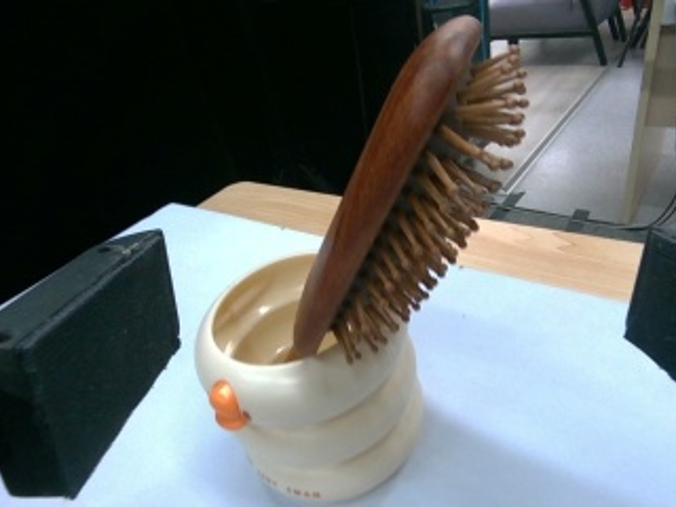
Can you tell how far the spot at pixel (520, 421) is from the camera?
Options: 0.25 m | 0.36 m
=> 0.25 m
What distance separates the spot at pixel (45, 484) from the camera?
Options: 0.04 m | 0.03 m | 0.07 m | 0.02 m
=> 0.07 m
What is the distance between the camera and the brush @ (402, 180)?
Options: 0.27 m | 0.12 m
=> 0.12 m
